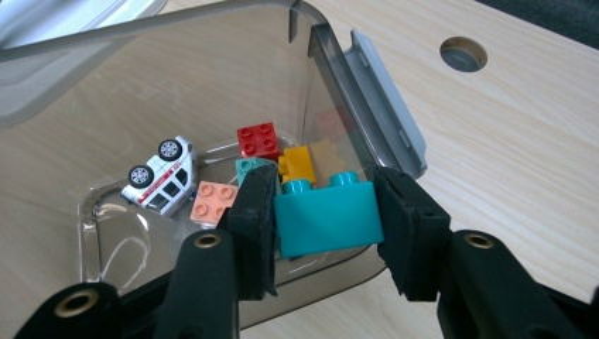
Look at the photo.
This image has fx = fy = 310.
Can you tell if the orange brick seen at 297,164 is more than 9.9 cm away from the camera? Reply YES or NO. YES
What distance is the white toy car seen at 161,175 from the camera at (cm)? 22.5 cm
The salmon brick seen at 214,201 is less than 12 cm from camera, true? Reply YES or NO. NO
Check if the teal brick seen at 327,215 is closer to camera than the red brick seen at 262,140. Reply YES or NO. YES
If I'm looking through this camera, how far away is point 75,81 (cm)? 18.8 cm
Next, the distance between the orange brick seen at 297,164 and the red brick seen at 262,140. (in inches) 1.6 in
